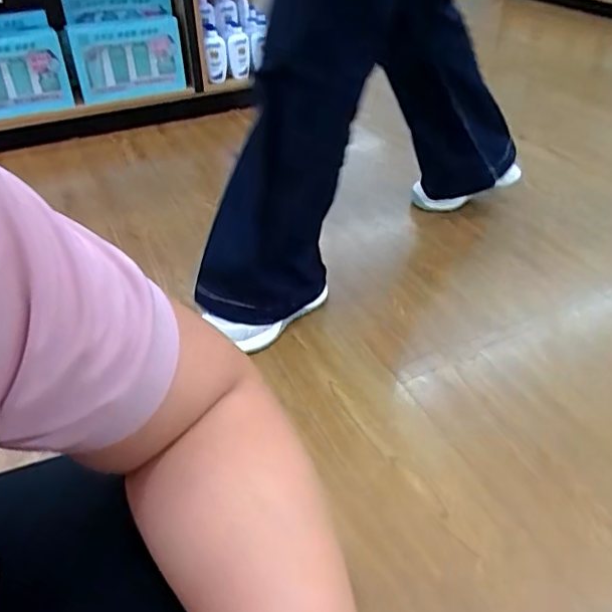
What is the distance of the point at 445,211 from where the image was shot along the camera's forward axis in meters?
1.271

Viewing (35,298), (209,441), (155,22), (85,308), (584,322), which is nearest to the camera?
(35,298)

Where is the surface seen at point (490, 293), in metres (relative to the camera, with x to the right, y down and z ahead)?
(0.345, -0.023, 1.078)

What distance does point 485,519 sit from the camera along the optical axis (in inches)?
28.21

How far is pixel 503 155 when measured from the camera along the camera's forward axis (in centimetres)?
123.3

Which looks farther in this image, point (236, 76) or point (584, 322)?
point (236, 76)

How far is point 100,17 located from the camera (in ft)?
5.298

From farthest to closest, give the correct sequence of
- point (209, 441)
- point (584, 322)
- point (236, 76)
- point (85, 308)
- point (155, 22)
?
point (236, 76), point (155, 22), point (584, 322), point (209, 441), point (85, 308)

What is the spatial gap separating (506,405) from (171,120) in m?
1.348

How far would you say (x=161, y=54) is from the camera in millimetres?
1639

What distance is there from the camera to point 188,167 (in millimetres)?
1536

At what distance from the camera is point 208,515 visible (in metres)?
0.273

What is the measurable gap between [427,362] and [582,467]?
27.3cm

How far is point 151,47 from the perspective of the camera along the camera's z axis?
1619 mm

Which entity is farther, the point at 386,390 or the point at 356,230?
the point at 356,230

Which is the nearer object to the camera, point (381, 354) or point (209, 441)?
point (209, 441)

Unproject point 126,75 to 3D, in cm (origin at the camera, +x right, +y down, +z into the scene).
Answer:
(-51.2, -65.7, 164.9)

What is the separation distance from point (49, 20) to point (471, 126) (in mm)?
1185

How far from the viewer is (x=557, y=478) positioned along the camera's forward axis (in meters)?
0.765

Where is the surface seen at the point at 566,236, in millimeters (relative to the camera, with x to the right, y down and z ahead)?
(524, -140, 1160)

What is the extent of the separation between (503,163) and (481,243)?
176 mm

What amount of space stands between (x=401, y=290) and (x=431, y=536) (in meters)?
0.505

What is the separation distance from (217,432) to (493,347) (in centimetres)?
76.2
